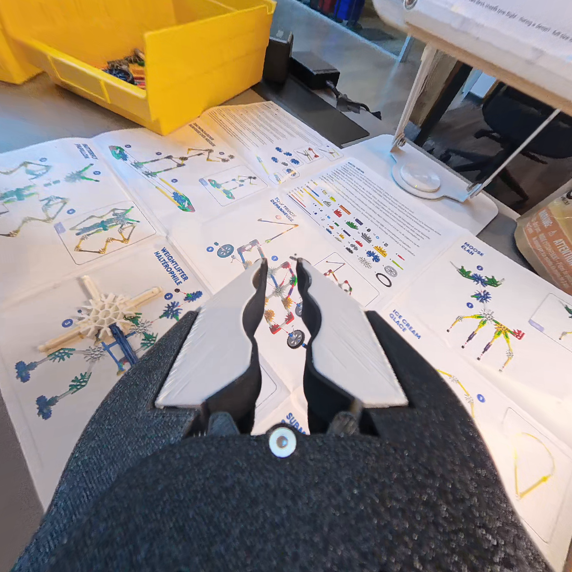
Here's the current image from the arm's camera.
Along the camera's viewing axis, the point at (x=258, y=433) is 16.8 cm out.
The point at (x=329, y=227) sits 28.8 cm from the camera.
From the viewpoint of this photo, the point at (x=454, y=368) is 21.5 cm away.
